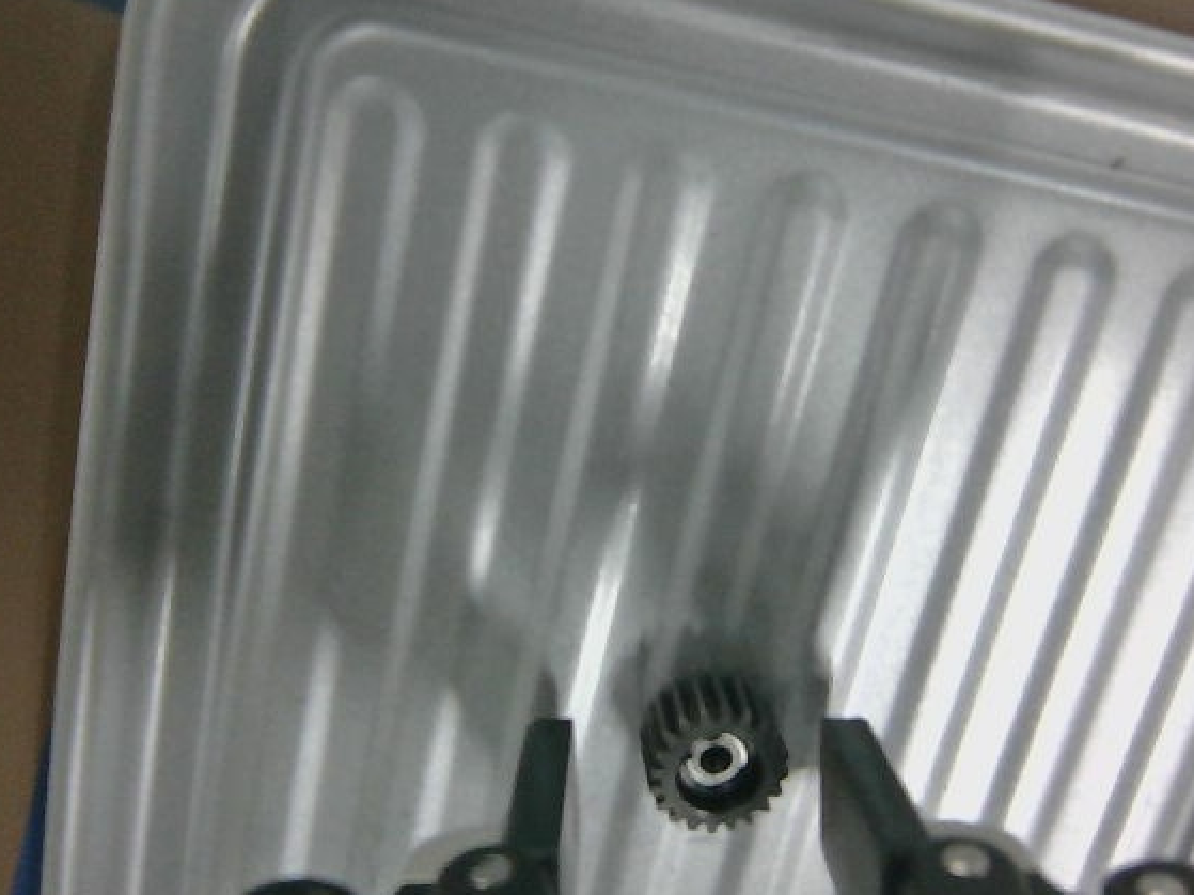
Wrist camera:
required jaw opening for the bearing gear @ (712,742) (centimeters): 2
